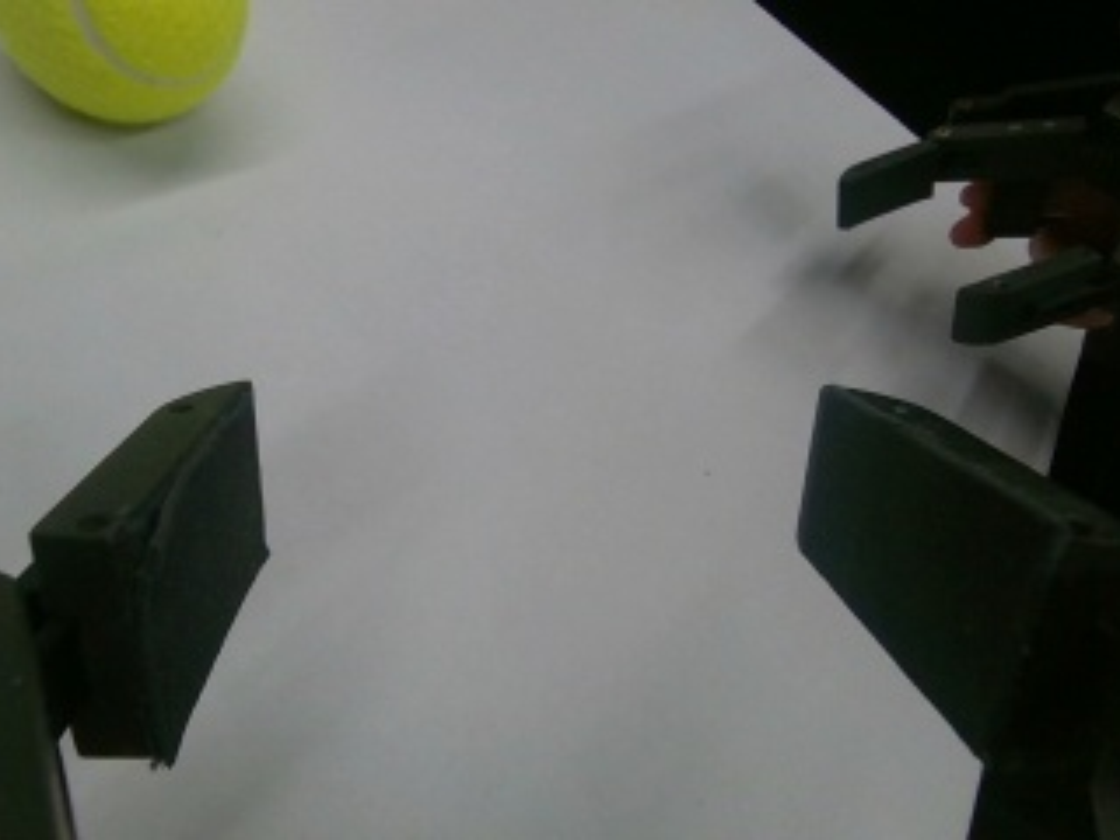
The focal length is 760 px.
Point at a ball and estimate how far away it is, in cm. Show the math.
Position in the image: (117, 54)
Edges: (15, 63), (232, 63)
Apparent size = 232 - 15 = 217 px
Real size ≈ 5.3 cm
Distance from the camera = focal length × real size / apparent size = 760 × 5.3 / 217 = 18.6 cm
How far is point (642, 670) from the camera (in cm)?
19.0
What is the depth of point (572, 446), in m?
0.220
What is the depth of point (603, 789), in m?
0.170
